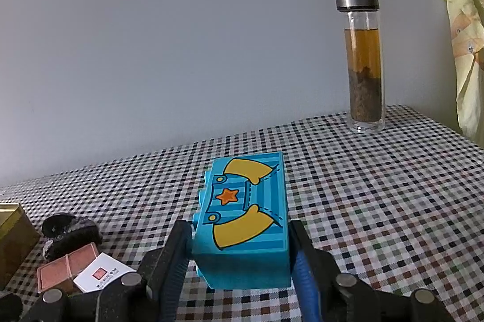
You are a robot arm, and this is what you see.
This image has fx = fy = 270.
For someone standing in front of the camera and facing it, is the white box at (103, 270) to their left or right?
=> right
Poking the white box at (103, 270) so it moves away from the image's vertical centre line: right or left side?
=> right
